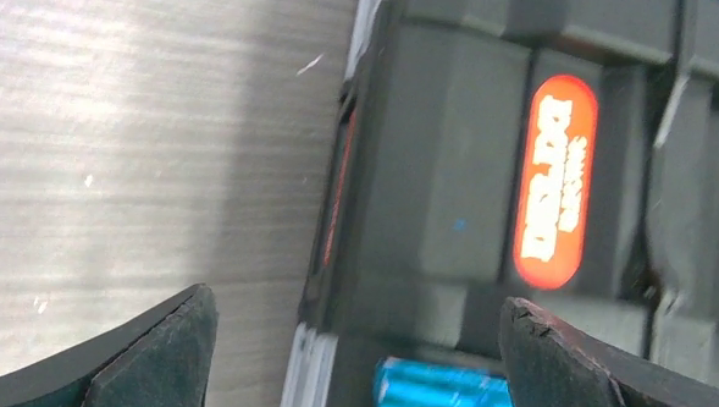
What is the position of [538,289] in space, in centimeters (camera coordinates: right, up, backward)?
(6.4, -3.1, -18.6)

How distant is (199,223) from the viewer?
32.1 centimetres

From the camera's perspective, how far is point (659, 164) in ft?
0.644

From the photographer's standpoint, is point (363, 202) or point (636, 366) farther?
point (363, 202)

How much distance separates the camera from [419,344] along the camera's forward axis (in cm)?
18.3

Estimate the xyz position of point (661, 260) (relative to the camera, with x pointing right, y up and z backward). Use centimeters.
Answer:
(10.8, -2.1, -18.6)

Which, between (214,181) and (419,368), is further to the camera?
(214,181)

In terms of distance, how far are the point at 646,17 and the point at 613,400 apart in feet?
0.560

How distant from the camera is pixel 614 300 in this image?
18.0 centimetres

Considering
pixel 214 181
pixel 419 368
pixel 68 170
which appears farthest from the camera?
pixel 214 181

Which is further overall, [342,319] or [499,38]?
[499,38]

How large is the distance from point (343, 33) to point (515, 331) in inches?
11.82

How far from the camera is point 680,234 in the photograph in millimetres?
191

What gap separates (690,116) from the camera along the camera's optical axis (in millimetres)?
201

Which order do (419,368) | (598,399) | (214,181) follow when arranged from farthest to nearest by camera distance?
(214,181), (419,368), (598,399)

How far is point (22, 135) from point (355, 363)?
0.227 meters

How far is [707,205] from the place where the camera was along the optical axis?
0.703 ft

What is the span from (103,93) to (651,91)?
27.9 cm

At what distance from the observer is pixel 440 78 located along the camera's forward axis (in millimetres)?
205

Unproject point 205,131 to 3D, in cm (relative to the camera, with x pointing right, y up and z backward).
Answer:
(-9.5, 4.4, -33.0)

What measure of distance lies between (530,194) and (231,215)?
0.197 m

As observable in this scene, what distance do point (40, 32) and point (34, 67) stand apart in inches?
0.80

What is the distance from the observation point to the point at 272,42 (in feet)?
1.170
